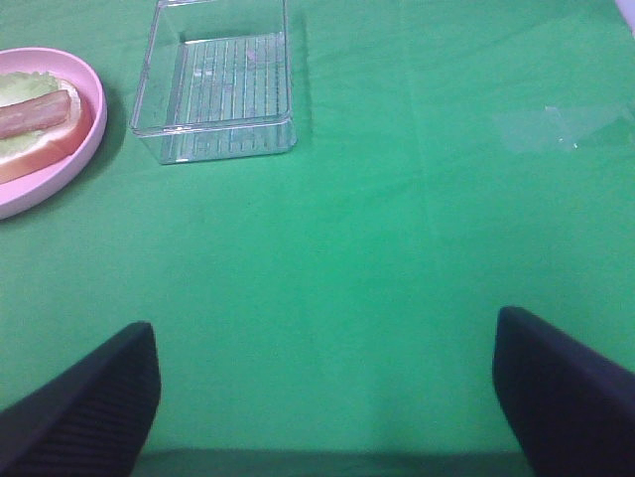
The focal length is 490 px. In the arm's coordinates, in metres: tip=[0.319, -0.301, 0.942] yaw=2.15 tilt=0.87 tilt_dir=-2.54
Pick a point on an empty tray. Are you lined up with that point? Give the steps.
Empty tray: pixel (212, 124)
Spot straight below the gripper: (316, 438)
Error right in the image ≈ -0.085 m
Error up in the image ≈ 0.232 m
Image right, in the arm's axes = (cos(yaw), sin(yaw)) = (cos(2.15), sin(2.15)) = (-0.547, 0.837)
Image up, in the arm's axes = (-sin(yaw), cos(yaw)) = (-0.837, -0.547)
Move = error right × image right + error up × image up = -0.085 × (-0.547, 0.837) + 0.232 × (-0.837, -0.547) = (-0.148, -0.198) m
Goal = tip + move = (0.319, -0.301) + (-0.148, -0.198) = (0.171, -0.499) m
Length of the move = √((-0.148)² + (-0.198)²) = 0.247 m
Lined up (within 0.02 m)? 0.247 ≥ 0.02, so no
